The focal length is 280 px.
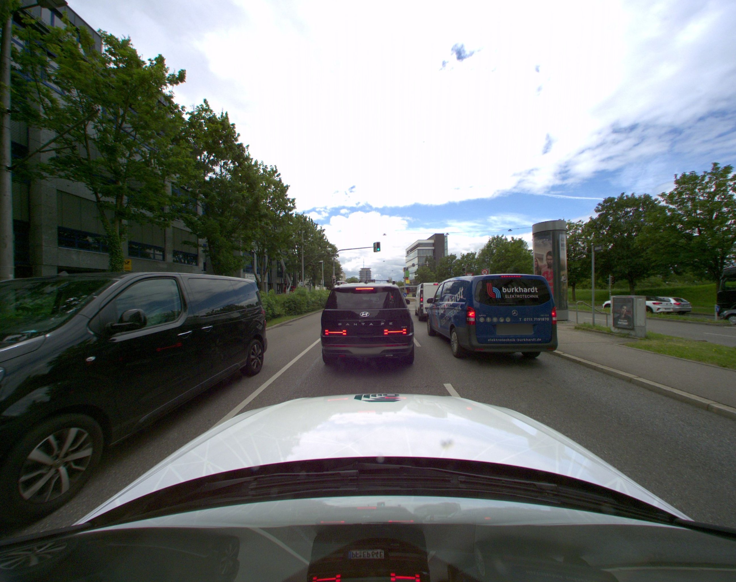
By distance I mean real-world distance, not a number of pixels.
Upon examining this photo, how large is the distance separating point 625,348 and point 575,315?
1743cm

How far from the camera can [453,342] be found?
21.2ft

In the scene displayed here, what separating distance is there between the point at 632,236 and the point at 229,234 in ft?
135

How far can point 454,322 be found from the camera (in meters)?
6.31

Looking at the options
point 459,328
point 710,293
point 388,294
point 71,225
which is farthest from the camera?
point 710,293

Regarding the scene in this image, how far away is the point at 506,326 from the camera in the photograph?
5450 millimetres

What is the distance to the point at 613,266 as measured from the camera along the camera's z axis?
33765 mm

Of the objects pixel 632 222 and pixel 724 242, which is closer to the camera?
pixel 724 242

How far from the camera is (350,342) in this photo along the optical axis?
5034 millimetres

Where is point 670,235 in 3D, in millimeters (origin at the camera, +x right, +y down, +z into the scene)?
(23923, -4270, 22149)

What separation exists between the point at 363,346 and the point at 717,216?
101 ft

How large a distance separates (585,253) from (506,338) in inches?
1418

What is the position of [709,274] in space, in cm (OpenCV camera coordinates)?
(2759, -117, 2257)

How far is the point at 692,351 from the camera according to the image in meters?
5.95

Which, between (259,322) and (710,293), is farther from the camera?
(710,293)

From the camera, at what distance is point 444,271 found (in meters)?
64.1

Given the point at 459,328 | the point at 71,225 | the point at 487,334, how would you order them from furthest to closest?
1. the point at 71,225
2. the point at 459,328
3. the point at 487,334

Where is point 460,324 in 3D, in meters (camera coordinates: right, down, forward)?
(1.88, 0.76, 5.94)

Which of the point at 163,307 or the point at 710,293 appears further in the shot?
the point at 710,293

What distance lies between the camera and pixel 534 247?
14.0m

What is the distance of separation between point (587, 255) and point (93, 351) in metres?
47.2

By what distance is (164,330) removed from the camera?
317 cm

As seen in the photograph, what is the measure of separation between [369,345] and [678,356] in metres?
6.25
